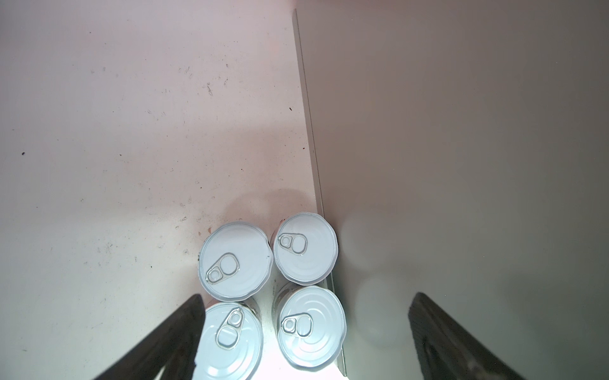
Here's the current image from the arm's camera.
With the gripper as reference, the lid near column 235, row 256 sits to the left.
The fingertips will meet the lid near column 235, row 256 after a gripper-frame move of 2.8 inches left, 2.8 inches down and 4.2 inches forward.
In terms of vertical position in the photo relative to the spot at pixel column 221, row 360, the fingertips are further up.
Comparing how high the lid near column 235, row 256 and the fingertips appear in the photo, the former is higher.
